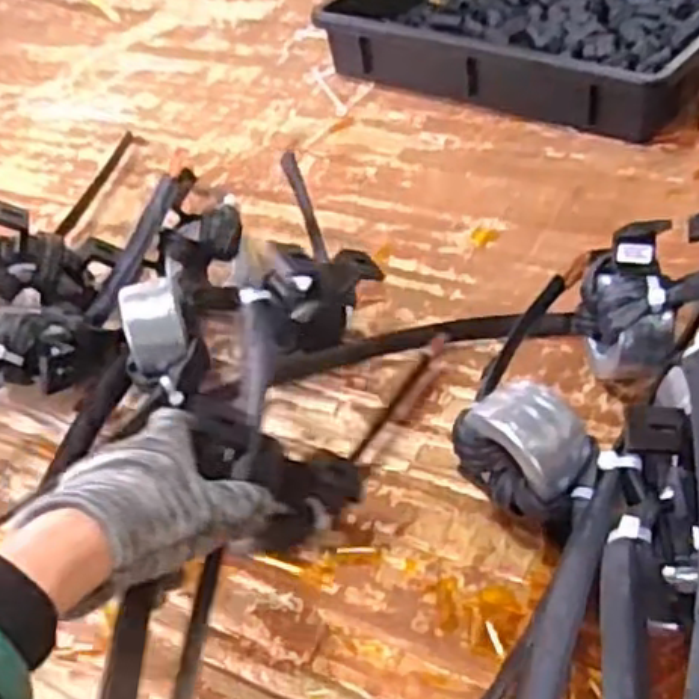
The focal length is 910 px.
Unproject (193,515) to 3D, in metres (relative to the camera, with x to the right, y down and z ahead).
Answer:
(-0.066, 0.072, 0.380)

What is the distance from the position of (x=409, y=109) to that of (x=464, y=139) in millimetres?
81

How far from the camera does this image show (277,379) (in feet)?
2.03

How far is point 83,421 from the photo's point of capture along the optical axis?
0.59 m

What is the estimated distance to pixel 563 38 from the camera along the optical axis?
2.943 feet

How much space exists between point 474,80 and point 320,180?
173mm

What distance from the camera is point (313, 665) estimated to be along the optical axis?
0.45m

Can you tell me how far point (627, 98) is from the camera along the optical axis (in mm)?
780

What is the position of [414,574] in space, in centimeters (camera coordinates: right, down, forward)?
(3.5, 12.3, 47.9)

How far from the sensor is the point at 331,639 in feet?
1.50

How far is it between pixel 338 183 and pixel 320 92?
172 mm

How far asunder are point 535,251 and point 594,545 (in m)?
0.33

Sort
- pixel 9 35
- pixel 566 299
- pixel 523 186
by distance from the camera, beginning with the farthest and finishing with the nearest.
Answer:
pixel 9 35 > pixel 523 186 > pixel 566 299

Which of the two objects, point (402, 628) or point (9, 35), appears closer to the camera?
point (402, 628)

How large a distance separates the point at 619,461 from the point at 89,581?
26.0 centimetres

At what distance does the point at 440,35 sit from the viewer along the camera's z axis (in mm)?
921

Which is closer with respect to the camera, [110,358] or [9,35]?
[110,358]

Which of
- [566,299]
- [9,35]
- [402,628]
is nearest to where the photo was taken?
[402,628]

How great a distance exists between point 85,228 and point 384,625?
1.620ft

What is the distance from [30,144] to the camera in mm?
948

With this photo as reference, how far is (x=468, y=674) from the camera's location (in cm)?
42.7

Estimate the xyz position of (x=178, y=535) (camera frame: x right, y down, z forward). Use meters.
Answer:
(-0.071, 0.078, 0.370)
